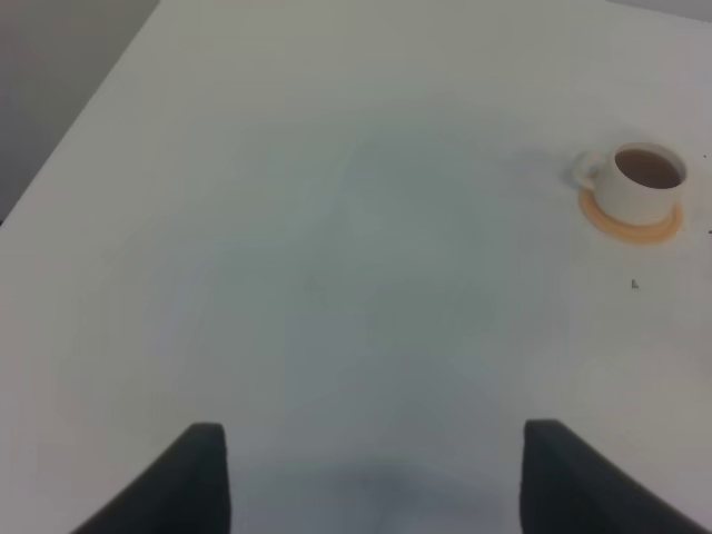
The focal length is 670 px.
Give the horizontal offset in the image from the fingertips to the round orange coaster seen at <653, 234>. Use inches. right by 8.0
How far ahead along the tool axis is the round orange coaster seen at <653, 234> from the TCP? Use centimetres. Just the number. 34.7
